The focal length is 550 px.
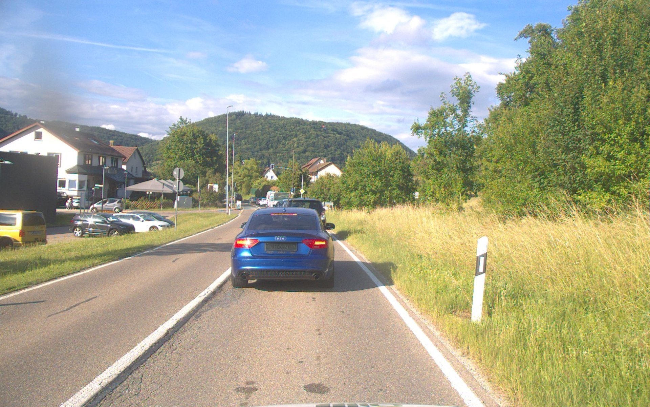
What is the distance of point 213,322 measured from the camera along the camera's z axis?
277 inches

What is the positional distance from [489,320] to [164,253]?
36.4 ft

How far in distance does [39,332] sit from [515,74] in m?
20.3

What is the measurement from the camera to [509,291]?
747 cm

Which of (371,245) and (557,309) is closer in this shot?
(557,309)

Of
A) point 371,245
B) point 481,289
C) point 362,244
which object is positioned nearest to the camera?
point 481,289

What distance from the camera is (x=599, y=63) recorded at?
13.8m

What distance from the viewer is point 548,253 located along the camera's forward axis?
9.41 meters

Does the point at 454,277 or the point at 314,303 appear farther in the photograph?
the point at 454,277

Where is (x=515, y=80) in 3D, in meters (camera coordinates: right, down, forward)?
(7.50, -4.60, 22.09)

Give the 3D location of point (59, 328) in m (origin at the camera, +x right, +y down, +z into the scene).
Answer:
(-3.19, 1.44, 6.43)

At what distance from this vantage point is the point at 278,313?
24.8ft

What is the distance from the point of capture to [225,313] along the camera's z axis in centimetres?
736

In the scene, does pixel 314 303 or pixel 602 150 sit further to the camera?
pixel 602 150

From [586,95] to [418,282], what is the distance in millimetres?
6483

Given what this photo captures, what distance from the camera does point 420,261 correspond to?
12.2m

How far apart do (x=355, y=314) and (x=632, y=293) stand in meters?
3.39

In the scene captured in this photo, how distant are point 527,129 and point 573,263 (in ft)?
29.0

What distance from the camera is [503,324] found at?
6.15m

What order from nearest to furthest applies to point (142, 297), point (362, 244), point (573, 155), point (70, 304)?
point (70, 304)
point (142, 297)
point (573, 155)
point (362, 244)

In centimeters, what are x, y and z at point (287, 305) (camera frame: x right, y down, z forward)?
(-62, 147, 800)

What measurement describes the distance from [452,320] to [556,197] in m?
10.7

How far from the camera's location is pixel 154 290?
30.4 feet
